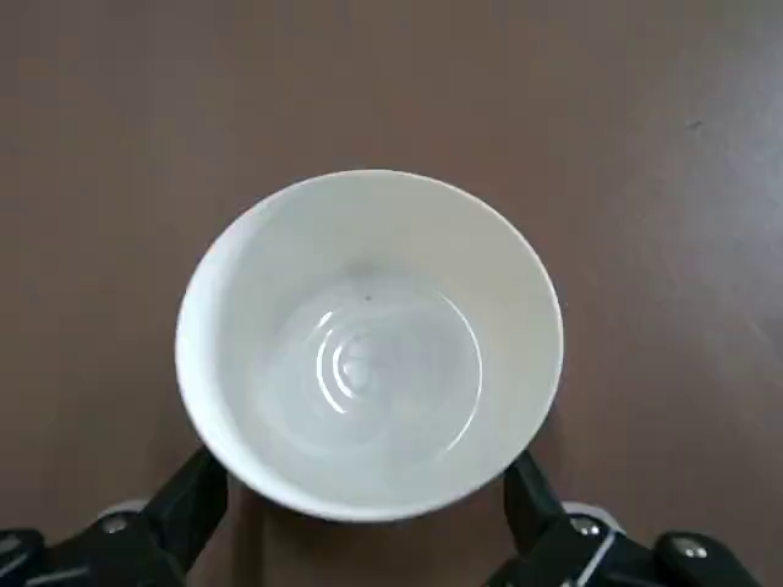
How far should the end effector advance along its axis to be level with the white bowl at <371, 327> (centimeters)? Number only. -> 4
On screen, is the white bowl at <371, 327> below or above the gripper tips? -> above
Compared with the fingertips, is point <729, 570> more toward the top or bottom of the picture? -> bottom
